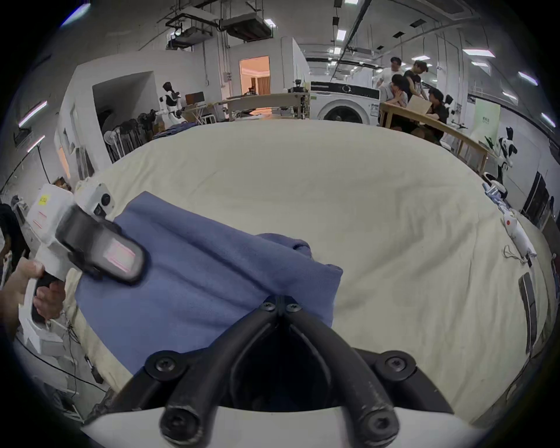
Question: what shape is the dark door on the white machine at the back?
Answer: it's round.

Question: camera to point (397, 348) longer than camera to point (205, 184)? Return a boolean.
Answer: false

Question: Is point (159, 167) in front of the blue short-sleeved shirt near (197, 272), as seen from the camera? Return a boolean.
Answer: false

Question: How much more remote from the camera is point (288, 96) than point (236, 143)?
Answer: approx. 75.7 cm

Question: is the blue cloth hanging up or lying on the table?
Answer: lying on the table

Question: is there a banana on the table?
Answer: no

